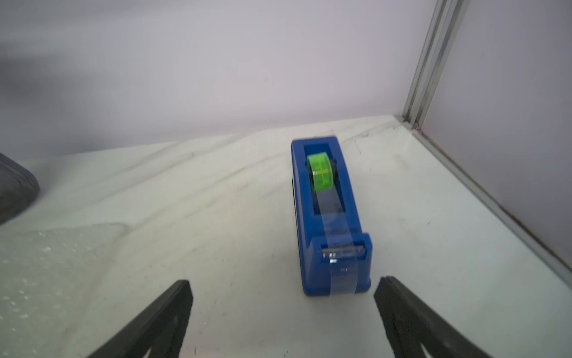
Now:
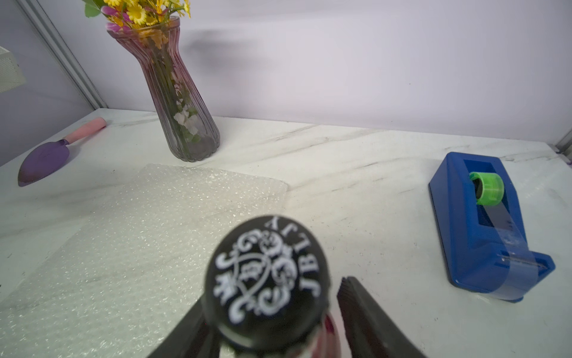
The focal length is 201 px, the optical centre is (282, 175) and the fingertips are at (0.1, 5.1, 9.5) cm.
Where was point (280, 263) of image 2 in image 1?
out of view
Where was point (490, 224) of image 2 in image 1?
[319, 213]
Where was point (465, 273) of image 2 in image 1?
[309, 277]
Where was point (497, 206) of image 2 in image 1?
[331, 188]
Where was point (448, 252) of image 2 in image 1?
[302, 254]
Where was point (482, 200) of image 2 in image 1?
[317, 186]
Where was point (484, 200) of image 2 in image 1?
[319, 185]
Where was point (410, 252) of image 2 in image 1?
[266, 269]
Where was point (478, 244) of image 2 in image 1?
[308, 241]
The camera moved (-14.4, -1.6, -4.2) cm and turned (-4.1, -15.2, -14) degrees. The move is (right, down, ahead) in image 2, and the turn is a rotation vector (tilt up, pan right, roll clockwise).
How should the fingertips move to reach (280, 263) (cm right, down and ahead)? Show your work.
Same point in image 1: out of view, so can't triangulate
Depth: about 6.2 cm
Right of the camera: about -0.1 cm
Down from the camera: about 2.5 cm
From the fingertips = (right, down, depth) - fingertips = (-0.1, 2.5, 6.2) - (0.1, 5.1, 9.5) = (-0.2, -2.6, -3.3) cm
Between the fingers? no
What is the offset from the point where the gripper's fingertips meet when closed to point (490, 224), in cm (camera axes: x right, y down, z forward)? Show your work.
Same point in image 1: (319, 213)
Lens distortion: small
Without the rotation = (319, 213) rotated by (4.1, 15.2, 14) degrees = (367, 216)
Disparity in x = 367 - 490 = -123 px
Pixels from centre = 367 - 282 = 85 px
Depth = (focal length * move right - pixels from centre * move ahead) / disparity = (201 * (-14.4) - 85 * (-4.2)) / (-123) = (-2894.4 - (-357)) / (-123) = -2537.4 / (-123) = 20.6 cm
Right of the camera: about 21.4 cm
Down from the camera: about 4.7 cm
From the fingertips = (right, down, depth) - fingertips = (21.4, 4.7, 20.6) - (0.1, 5.1, 9.5) = (21.3, -0.4, 11.1) cm
Between the fingers? no
